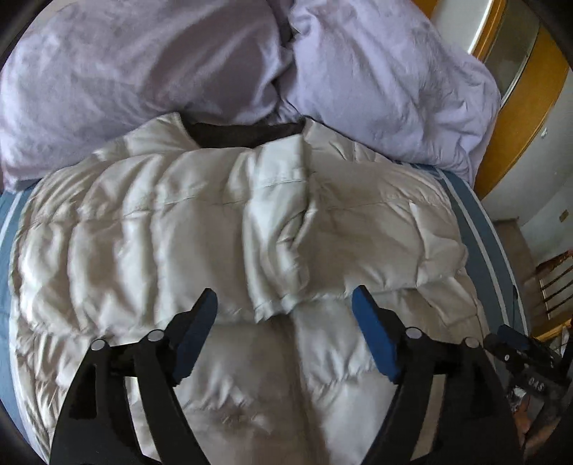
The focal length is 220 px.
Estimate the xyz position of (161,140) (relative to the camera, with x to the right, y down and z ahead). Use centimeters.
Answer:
(-16.1, -11.8, 23.3)

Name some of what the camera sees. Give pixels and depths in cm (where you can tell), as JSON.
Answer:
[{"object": "bed", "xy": [482, 215]}, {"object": "sleeve", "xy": [276, 222], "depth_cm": 14.8}]

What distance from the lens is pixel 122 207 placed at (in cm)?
14.9

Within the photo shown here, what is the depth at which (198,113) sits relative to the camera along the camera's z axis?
0.266m

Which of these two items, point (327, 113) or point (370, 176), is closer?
point (370, 176)

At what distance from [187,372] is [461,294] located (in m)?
0.289

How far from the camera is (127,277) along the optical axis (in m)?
0.123

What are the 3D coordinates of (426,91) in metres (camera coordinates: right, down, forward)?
(0.244, -0.245, 0.266)

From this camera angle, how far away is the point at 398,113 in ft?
0.950

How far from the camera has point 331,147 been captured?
306mm

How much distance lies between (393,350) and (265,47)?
0.360 meters

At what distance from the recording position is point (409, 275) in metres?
0.176

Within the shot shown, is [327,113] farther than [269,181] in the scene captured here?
Yes

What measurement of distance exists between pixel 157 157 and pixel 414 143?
407 millimetres

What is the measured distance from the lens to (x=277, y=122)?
1.085ft

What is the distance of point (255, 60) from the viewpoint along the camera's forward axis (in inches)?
9.52

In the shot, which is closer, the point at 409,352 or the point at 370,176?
the point at 409,352

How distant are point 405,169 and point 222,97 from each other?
28.2 centimetres
